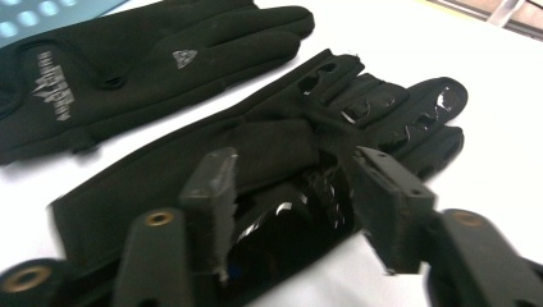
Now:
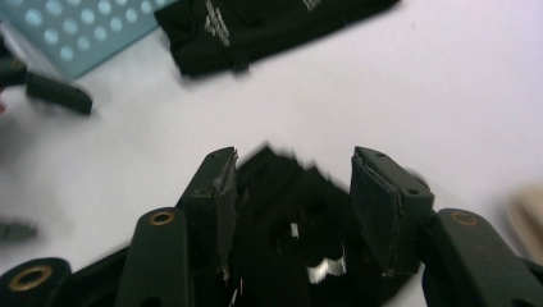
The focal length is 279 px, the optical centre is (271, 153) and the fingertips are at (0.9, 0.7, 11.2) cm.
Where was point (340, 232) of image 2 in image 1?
out of view
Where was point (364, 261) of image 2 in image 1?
out of view
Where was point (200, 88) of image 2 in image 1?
[29, 175]
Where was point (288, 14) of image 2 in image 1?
[156, 73]
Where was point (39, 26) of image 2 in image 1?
out of view
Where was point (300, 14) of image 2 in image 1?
[170, 74]
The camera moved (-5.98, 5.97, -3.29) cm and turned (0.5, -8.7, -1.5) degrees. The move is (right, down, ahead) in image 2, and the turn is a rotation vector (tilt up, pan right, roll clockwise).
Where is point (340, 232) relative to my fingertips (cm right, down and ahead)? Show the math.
Match in image 1: out of view, so can't triangulate
Estimated depth ≈ 12.3 cm
Right of the camera = (x - centre x) * depth / focal length = (340 - 271) * 12.3 / 279 = 3.0 cm
Down from the camera = (y - centre y) * depth / focal length = (232 - 153) * 12.3 / 279 = 3.5 cm
Offset = (right, down, depth) - fingertips = (3.0, 3.5, 12.3) - (0.9, 0.7, 11.2) = (2.1, 2.8, 1.1) cm
If I closed now, would that point be between the fingertips? no
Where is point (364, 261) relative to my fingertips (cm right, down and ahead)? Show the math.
Match in image 1: out of view, so can't triangulate
Estimated depth ≈ 11.4 cm
Right of the camera = (x - centre x) * depth / focal length = (364 - 271) * 11.4 / 279 = 3.8 cm
Down from the camera = (y - centre y) * depth / focal length = (261 - 153) * 11.4 / 279 = 4.4 cm
Offset = (right, down, depth) - fingertips = (3.8, 4.4, 11.4) - (0.9, 0.7, 11.2) = (2.9, 3.7, 0.2) cm
If I closed now, would that point be between the fingertips? no
